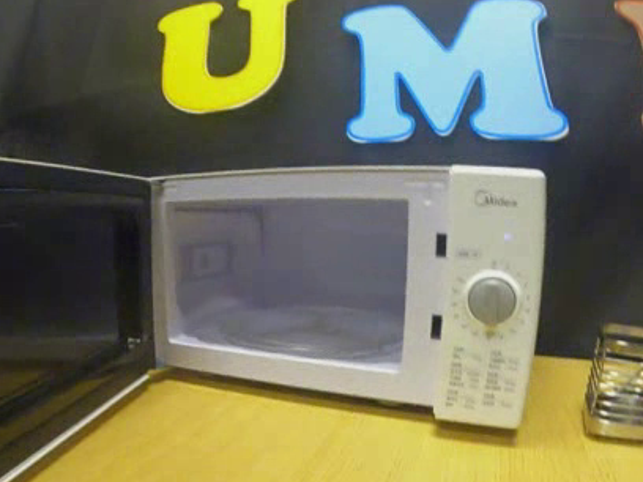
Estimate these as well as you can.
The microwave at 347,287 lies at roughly 66.7 centimetres from the camera.
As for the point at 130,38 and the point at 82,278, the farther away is the point at 130,38.
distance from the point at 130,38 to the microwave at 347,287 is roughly 80.7 centimetres
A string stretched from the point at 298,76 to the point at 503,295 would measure 62.2 centimetres.
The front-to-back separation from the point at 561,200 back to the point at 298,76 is 15.0 centimetres.
